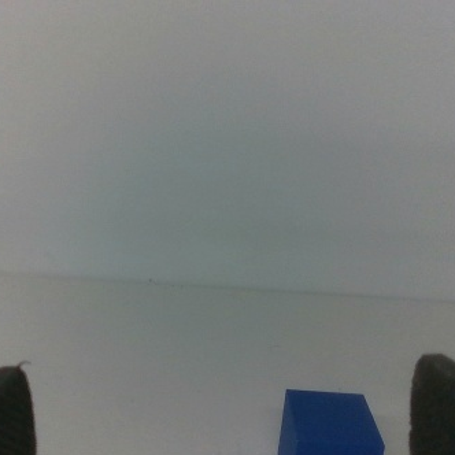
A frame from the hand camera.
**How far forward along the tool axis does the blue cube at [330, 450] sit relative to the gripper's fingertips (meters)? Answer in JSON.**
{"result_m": 0.185}

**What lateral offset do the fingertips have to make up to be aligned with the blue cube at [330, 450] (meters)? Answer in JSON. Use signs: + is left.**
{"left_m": -0.069}

